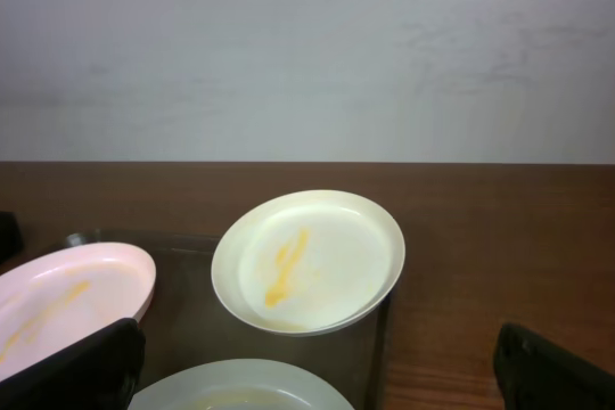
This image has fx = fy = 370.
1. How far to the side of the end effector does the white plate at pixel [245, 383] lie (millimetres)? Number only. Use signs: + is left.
52
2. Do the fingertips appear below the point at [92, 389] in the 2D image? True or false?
false
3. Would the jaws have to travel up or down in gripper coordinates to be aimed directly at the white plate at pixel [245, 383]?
down
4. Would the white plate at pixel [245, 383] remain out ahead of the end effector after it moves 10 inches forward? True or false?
false
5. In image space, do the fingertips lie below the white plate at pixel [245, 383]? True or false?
false
